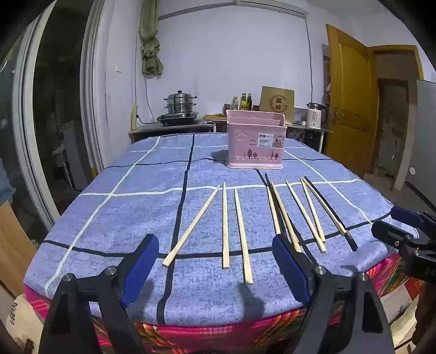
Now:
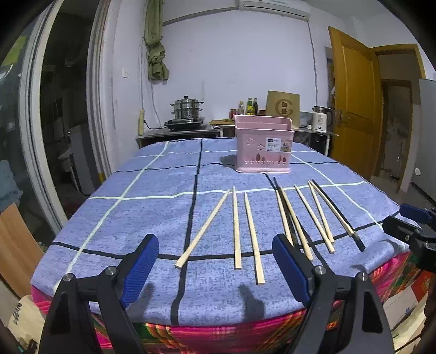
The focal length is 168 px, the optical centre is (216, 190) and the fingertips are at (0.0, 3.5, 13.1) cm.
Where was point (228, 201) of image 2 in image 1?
[218, 197]
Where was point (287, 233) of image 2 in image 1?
[277, 231]
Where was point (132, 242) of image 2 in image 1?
[120, 239]
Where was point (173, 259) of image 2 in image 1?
[160, 258]
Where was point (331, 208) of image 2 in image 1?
[324, 206]
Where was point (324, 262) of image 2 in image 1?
[315, 262]
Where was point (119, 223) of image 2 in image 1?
[108, 220]
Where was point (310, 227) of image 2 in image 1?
[301, 225]
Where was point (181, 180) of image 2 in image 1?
[171, 175]
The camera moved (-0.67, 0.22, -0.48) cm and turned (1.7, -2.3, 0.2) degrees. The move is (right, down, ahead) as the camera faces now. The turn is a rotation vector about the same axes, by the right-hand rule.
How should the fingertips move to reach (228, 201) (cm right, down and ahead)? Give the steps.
Match in image 1: (218, 197)
Lens distortion: small
Without the rotation = (218, 197) rotated by (-1.7, 2.3, -0.2) degrees = (225, 202)
Shift in x = 225 - 228 = -3 px, too small to triangulate
Depth by eye ~ 29.2 cm
Right of the camera = (x - centre x) * depth / focal length = (228 - 216) * 29.2 / 168 = 2.1 cm
Down from the camera = (y - centre y) * depth / focal length = (201 - 190) * 29.2 / 168 = 1.9 cm
Offset = (right, down, depth) - fingertips = (2.1, 1.9, 29.2) - (0.0, 3.5, 13.1) = (2.1, -1.6, 16.1) cm
Between the fingers? no
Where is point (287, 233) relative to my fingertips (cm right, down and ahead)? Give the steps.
Match in image 1: (277, 231)
Lens distortion: small
Without the rotation = (277, 231) rotated by (-1.7, 2.3, -0.2) degrees = (285, 237)
Shift in y = 237 - 233 = 4 px, too small to triangulate
Depth by eye ~ 20.9 cm
Right of the camera ~ 9.7 cm
Down from the camera ~ 5.9 cm
Offset = (right, down, depth) - fingertips = (9.7, 5.9, 20.9) - (0.0, 3.5, 13.1) = (9.7, 2.4, 7.8) cm
Between the fingers? no
